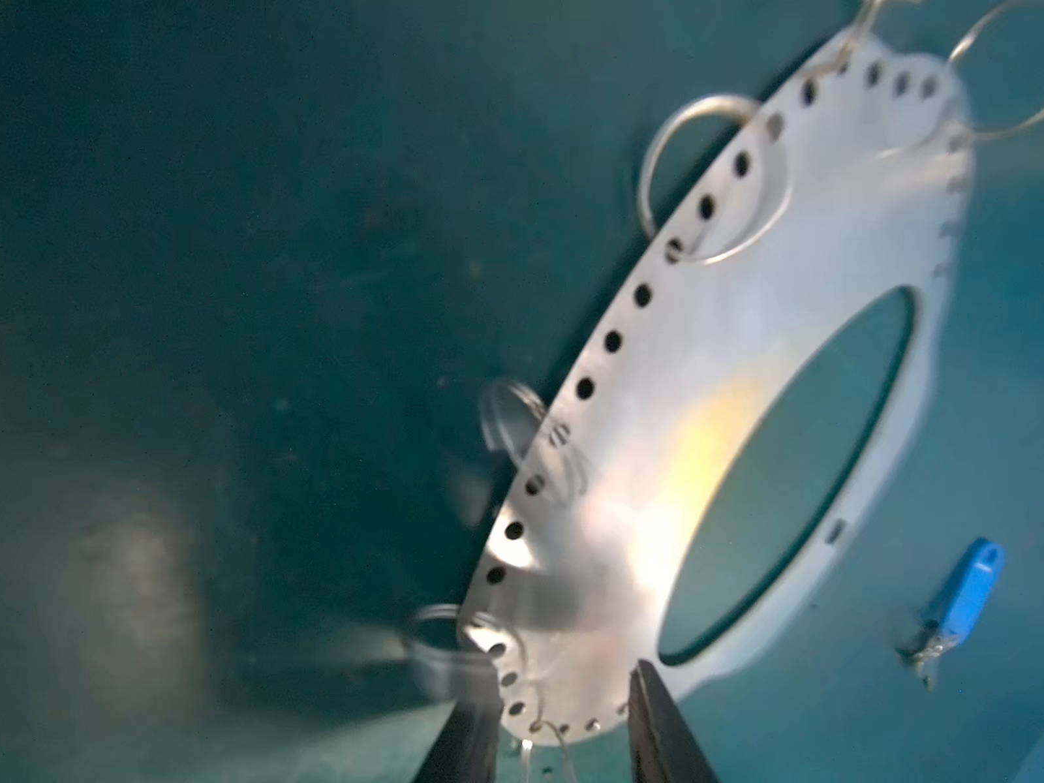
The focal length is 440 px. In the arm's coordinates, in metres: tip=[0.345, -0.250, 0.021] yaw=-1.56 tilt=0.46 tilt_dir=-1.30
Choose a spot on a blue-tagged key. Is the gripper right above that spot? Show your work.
Blue-tagged key: pixel (966, 589)
Going straight down, the gripper lands at: (538, 656)
Offset right in the picture ≈ 0.207 m
Offset up in the picture ≈ -0.048 m (measured in the arm's xy plane; from this camera angle, the point appears above the landing spot)
Picture right, in the arm's axes = (cos(yaw), sin(yaw)) = (cos(-1.56), sin(-1.56)) = (0.011, -1.000)
Picture up, in the arm's axes = (-sin(yaw), cos(yaw)) = (1.000, 0.011)
Move = offset right * picture right + offset up * picture up = 0.207 * (0.011, -1.000) + (-0.048) * (1.000, 0.011) = (-0.046, -0.208) m
Target = tip + move = (0.345, -0.250) + (-0.046, -0.208) = (0.299, -0.458) m
Length of the move = sqrt((-0.046)^2 + (-0.208)^2) = 0.213 m
Lined up (within 0.02 m)? 0.213 >= 0.02, so no
